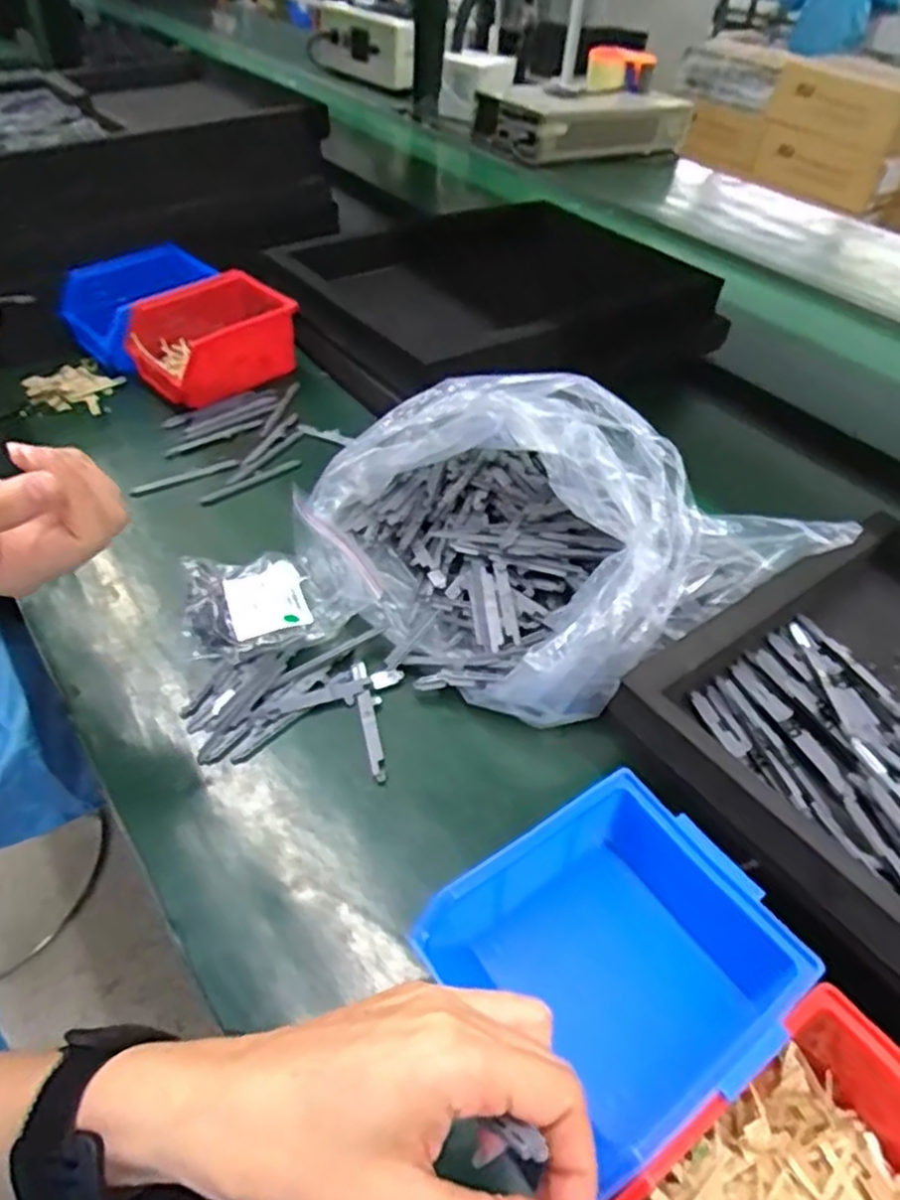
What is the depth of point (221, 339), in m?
0.69
